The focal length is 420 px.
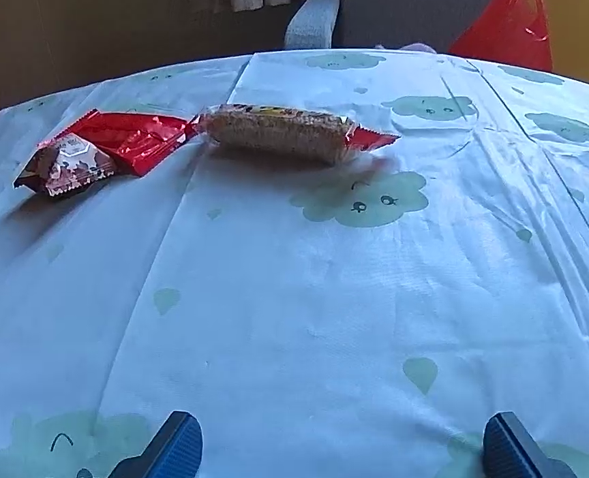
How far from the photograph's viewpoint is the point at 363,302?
151 millimetres

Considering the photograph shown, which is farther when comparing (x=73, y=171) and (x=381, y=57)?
(x=381, y=57)

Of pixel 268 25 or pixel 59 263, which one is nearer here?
pixel 59 263

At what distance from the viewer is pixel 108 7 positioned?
3.877ft

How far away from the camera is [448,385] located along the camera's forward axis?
120mm

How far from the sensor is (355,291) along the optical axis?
0.510 ft

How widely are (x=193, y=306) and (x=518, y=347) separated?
0.122 meters

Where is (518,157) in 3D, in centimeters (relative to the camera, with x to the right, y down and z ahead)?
(13.2, -5.3, 22.2)

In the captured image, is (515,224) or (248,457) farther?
(515,224)

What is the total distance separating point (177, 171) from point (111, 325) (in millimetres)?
112

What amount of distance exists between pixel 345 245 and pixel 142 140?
6.38 inches

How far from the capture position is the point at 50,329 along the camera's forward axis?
0.509 ft

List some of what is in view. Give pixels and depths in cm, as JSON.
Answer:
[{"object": "red plastic bag", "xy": [510, 21], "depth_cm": 50.5}]

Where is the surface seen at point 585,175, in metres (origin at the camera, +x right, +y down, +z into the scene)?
(0.174, -0.045, 0.208)

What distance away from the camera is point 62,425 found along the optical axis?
0.120m

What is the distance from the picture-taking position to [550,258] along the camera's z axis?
15.8 cm

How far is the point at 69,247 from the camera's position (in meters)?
0.197

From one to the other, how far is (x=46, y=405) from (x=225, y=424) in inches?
2.87
